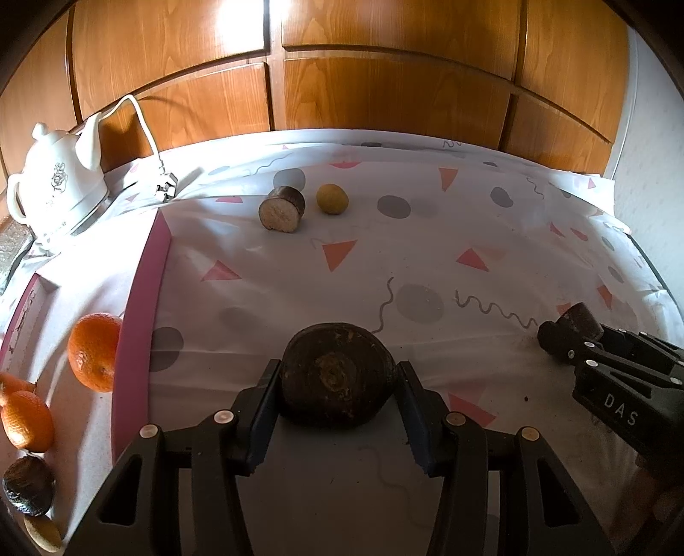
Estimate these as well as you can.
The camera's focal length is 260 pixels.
Ignoring horizontal offset, is the small yellow round fruit near (332,198) down or up from the pink-rimmed tray near (141,308) in the frame?
=> up
In terms of the image's left and right, which way does the pink-rimmed tray near (141,308) go to reach the small yellow round fruit near (332,198)?
=> right
To get the pink-rimmed tray near (141,308) over to the small yellow round fruit near (332,198), would it have to move closer to the camera or farther from the camera?
=> farther
From what you can see, is the small yellow round fruit near (332,198) narrow enough to fit between fingers opened to 0.05 m? (yes/no)
=> yes
